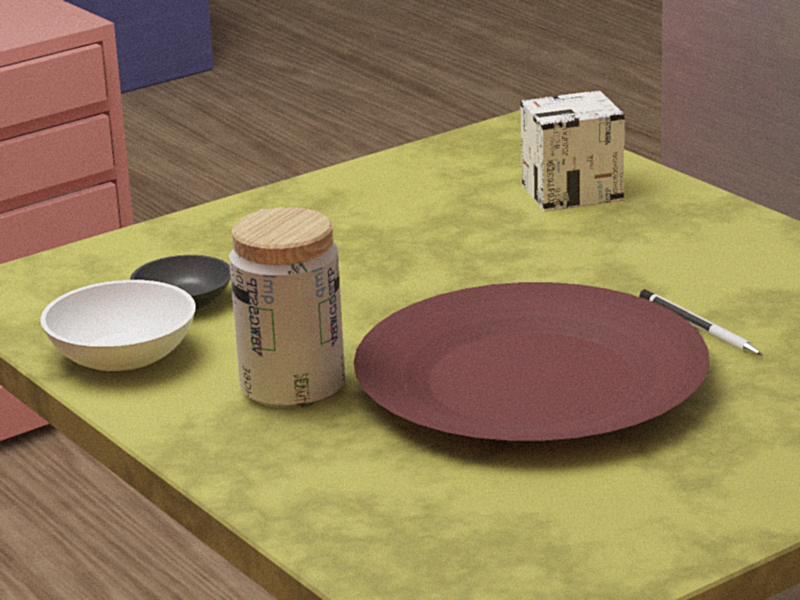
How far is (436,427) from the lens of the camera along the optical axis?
57.04 inches

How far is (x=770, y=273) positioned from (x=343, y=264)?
1.084ft

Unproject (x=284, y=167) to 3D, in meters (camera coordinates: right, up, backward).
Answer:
(-0.190, 0.218, -3.657)

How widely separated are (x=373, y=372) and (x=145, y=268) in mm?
257

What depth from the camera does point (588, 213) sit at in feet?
5.962

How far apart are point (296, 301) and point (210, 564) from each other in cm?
110.5

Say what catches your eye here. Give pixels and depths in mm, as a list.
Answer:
- bowl (188, 275): 1715 mm
- pen (703, 324): 1604 mm

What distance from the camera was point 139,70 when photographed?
402.1 cm

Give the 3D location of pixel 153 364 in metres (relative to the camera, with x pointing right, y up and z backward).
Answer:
(-0.177, -0.046, -1.597)

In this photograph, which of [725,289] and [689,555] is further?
[725,289]

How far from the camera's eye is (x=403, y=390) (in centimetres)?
151.9

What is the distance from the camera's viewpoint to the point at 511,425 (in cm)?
148.1

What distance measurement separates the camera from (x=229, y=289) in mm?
1709

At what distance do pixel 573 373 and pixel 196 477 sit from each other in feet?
0.922

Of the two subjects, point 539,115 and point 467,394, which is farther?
point 539,115

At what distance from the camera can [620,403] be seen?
150.3 centimetres

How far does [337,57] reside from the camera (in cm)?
415.6
